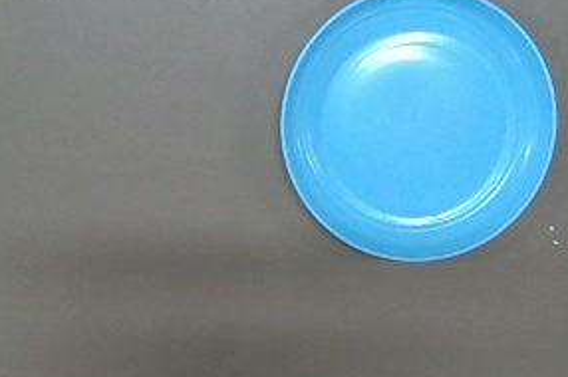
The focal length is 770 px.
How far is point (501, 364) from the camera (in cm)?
60.3
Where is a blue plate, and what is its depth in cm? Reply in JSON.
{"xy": [420, 116], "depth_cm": 56.2}
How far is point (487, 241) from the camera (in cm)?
58.7
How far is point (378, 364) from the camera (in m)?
0.599
